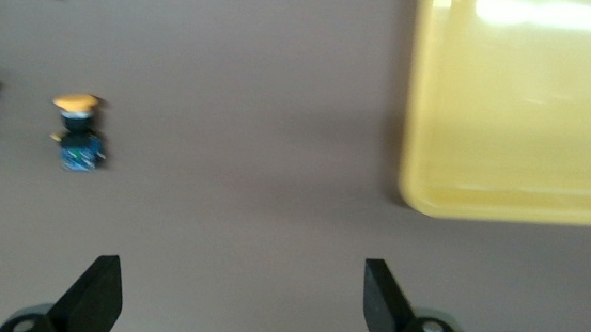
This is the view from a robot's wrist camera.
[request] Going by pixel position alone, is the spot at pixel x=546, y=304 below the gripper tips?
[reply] yes
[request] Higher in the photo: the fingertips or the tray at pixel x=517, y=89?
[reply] the tray at pixel x=517, y=89
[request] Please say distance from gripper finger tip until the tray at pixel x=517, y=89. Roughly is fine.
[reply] roughly 39cm
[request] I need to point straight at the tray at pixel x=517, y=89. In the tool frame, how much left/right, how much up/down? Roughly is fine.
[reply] right by 27cm and up by 6cm
